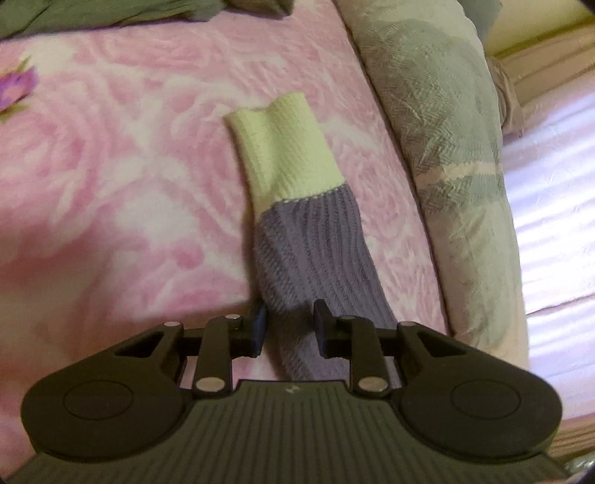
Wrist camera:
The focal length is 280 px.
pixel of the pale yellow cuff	(286, 148)
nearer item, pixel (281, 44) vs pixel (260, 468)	Pixel (260, 468)
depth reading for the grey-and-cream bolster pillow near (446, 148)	33.6 centimetres
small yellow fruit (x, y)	No small yellow fruit in view
